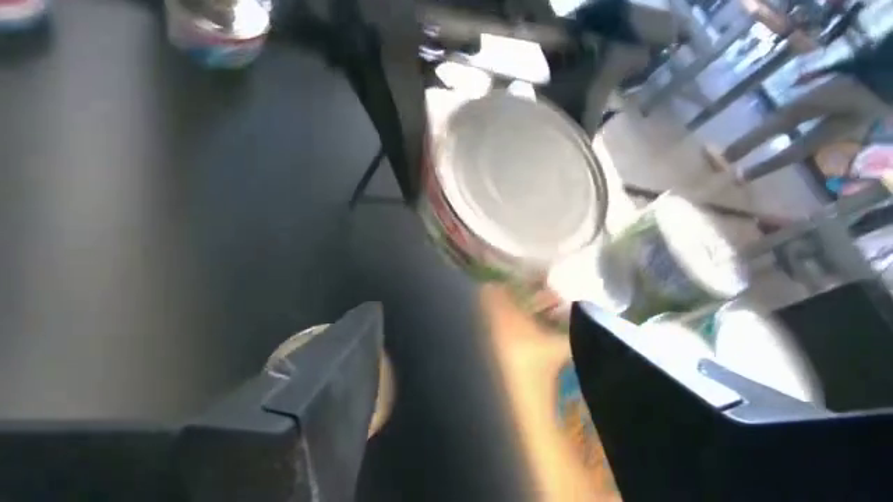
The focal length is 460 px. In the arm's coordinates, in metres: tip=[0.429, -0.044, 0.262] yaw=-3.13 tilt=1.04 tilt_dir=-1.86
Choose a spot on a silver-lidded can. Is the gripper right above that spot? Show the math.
Silver-lidded can: at (687, 264)
Spot straight below the gripper: (284, 478)
Error right in the image: about 0.194 m
Error up in the image: about 0.115 m
Image right, in the arm's axes = (cos(yaw), sin(yaw)) = (cos(-3.13), sin(-3.13)) = (-1.000, -0.012)
Image up, in the arm's axes = (-sin(yaw), cos(yaw)) = (0.012, -1.000)
Move = error right * image right + error up * image up = 0.194 * (-1.000, -0.012) + 0.115 * (0.012, -1.000) = (-0.193, -0.117) m
New position = tip + move = (0.429, -0.044) + (-0.193, -0.117) = (0.236, -0.161) m
Distance to move = sqrt((-0.193)^2 + (-0.117)^2) = 0.226 m
Lined up (within 0.02 m)? 0.226 >= 0.02, so no
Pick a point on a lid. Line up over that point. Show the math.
Lid: at (519, 172)
Spot straight below the gripper: (284, 478)
Error right in the image: about 0.033 m
Error up in the image: about 0.087 m
Image right, in the arm's axes = (cos(yaw), sin(yaw)) = (cos(-3.13), sin(-3.13)) = (-1.000, -0.012)
Image up, in the arm's axes = (-sin(yaw), cos(yaw)) = (0.012, -1.000)
Move = error right * image right + error up * image up = 0.033 * (-1.000, -0.012) + 0.087 * (0.012, -1.000) = (-0.032, -0.087) m
New position = tip + move = (0.429, -0.044) + (-0.032, -0.087) = (0.397, -0.131) m
Distance to move = sqrt((-0.032)^2 + (-0.087)^2) = 0.093 m
Lined up before moving (within 0.02 m)? 0.093 >= 0.02, so no
